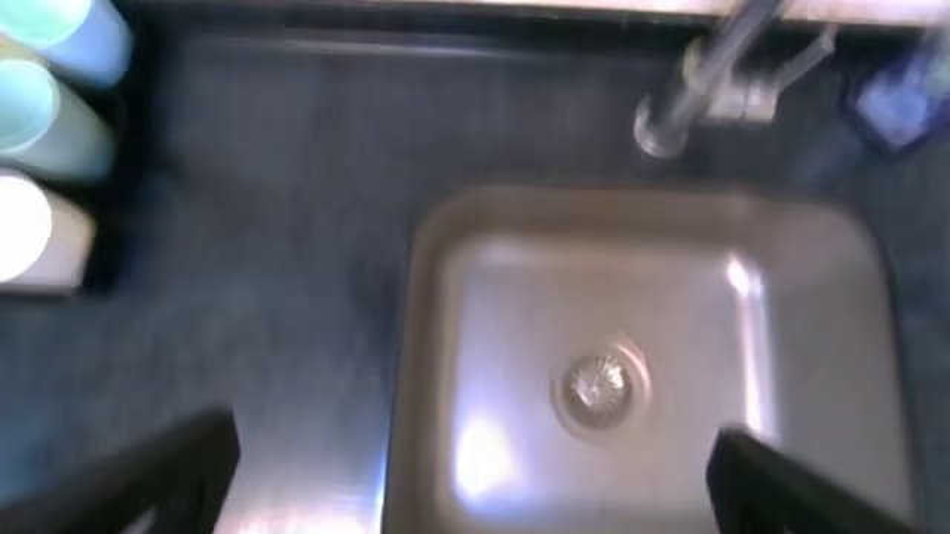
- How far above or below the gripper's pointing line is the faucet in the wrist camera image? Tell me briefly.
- 0.027m up in the wrist view.
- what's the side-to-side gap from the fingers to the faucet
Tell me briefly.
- My estimate is 0.155m right.
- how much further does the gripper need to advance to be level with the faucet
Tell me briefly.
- Roughly 0.299m ahead of the tips.
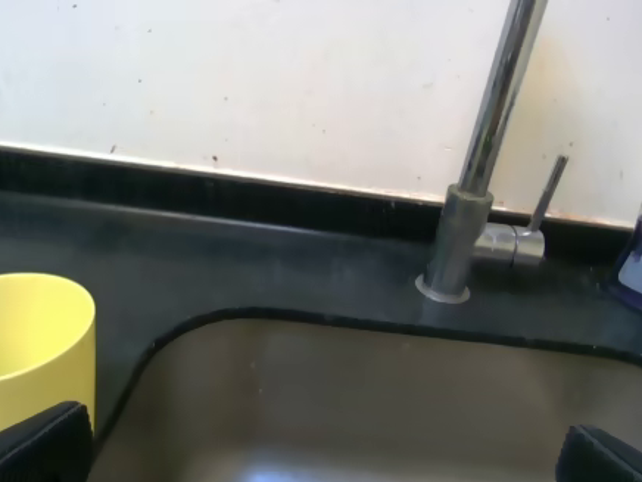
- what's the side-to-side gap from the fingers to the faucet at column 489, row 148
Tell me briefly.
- My estimate is 0.114m right.
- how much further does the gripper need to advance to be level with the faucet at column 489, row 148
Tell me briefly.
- Roughly 0.283m ahead of the tips.
